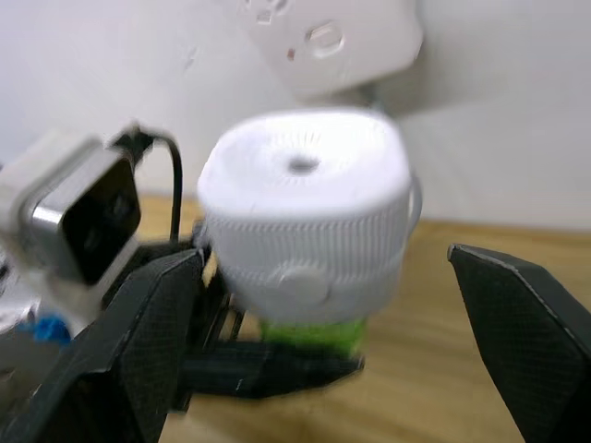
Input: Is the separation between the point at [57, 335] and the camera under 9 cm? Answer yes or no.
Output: No.
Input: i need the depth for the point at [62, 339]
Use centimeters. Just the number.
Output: 15.6
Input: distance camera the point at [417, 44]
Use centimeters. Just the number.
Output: 18.7
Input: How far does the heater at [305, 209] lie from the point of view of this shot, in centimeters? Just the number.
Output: 9.2
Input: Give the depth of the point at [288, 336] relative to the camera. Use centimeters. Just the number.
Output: 12.2
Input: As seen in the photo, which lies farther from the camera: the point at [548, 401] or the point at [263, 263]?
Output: point at [263, 263]
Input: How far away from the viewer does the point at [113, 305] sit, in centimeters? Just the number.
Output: 6.8
